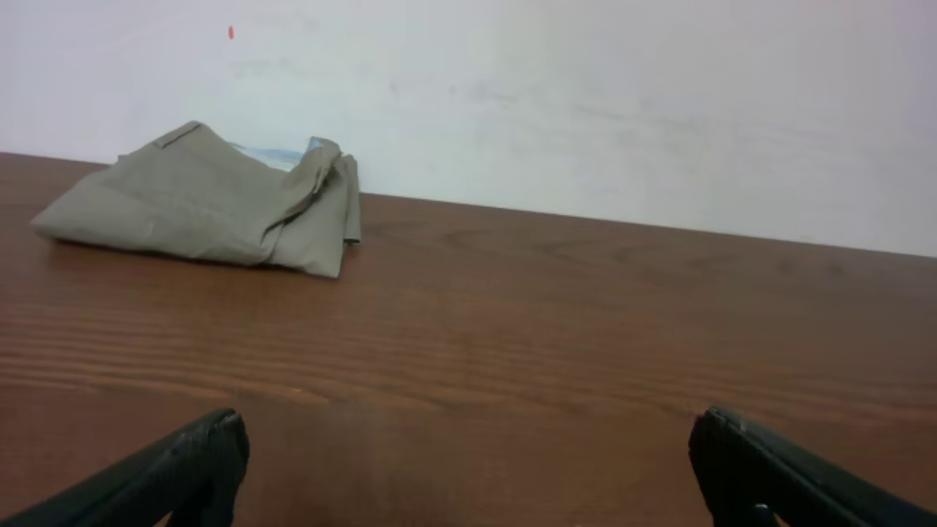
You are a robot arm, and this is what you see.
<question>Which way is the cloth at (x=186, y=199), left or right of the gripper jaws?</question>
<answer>left</answer>
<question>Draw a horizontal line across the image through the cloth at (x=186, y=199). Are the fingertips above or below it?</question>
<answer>below</answer>
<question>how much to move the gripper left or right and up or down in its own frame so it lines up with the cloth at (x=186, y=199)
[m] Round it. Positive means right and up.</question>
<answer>(-0.25, -0.06)</answer>
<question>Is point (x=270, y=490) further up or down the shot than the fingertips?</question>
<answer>down</answer>
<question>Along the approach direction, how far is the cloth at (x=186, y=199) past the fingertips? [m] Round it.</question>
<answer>0.32</answer>
